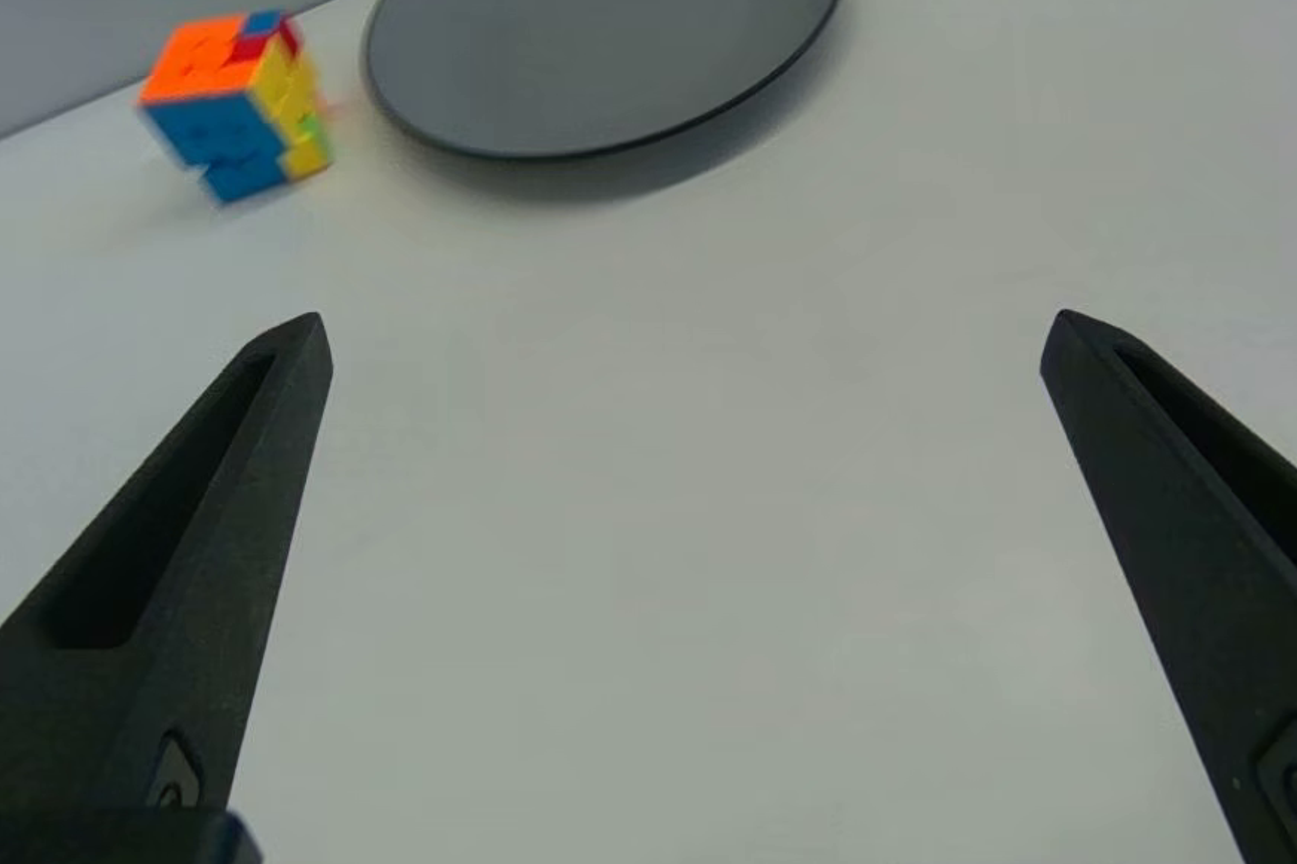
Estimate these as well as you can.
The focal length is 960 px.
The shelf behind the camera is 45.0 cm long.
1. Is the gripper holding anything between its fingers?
No, nothing.
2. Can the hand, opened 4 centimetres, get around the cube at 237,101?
No.
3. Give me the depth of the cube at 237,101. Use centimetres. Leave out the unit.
40.0
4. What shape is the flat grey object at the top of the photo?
It looks round, with part of it cut off by the top edge.
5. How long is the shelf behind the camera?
45.0 cm
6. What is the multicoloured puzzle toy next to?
A grey plate-like object.
